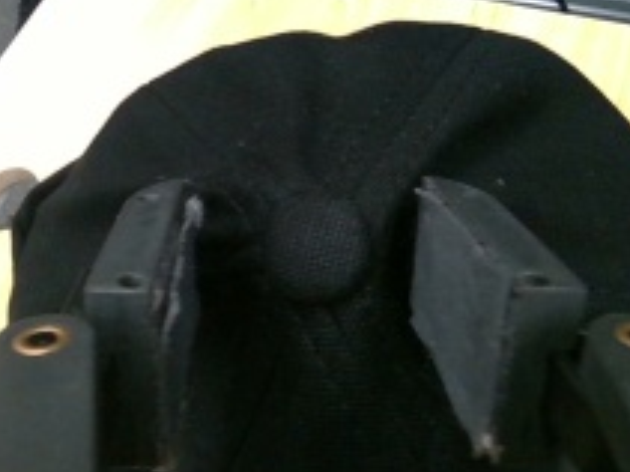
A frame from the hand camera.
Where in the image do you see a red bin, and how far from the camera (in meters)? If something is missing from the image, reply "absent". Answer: absent
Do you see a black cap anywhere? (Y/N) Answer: Y.
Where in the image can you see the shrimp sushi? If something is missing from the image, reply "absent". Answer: absent
